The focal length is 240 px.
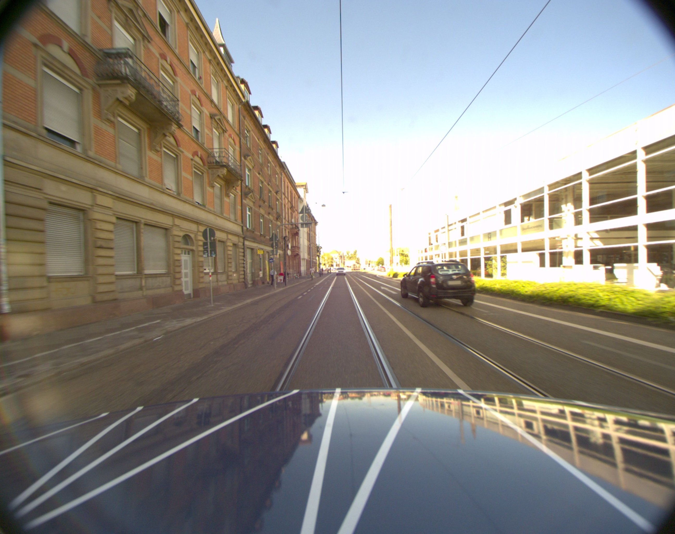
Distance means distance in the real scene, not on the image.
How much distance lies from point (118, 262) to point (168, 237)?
96.8 inches

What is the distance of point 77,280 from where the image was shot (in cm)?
702

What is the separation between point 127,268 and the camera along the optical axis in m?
8.71

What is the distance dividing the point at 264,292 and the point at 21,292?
1136cm

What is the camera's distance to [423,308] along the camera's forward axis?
29.2 ft

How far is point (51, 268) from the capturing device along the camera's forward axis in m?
6.41

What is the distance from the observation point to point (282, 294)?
1591cm

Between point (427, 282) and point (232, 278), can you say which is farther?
point (232, 278)

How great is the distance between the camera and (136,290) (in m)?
8.82

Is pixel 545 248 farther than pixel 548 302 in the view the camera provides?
Yes

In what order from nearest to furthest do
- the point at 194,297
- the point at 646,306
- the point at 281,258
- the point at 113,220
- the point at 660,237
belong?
the point at 646,306, the point at 113,220, the point at 194,297, the point at 660,237, the point at 281,258

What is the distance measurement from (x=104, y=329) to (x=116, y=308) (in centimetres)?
118

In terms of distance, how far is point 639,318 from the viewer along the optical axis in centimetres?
589

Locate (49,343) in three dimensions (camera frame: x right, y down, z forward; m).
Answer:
(-6.98, 1.76, 5.71)

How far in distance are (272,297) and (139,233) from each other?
7.21 meters

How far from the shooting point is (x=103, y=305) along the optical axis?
7.45 meters

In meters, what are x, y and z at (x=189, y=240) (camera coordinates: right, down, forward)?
(-7.62, -1.47, 12.14)

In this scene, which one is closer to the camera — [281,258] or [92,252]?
[92,252]

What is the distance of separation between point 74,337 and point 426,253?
114 ft

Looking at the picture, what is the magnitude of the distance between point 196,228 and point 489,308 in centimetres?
1390

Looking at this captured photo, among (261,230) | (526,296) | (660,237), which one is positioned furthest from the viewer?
(261,230)

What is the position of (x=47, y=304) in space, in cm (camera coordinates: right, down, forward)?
(-757, 90, 616)

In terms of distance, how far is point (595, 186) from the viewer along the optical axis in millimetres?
13976
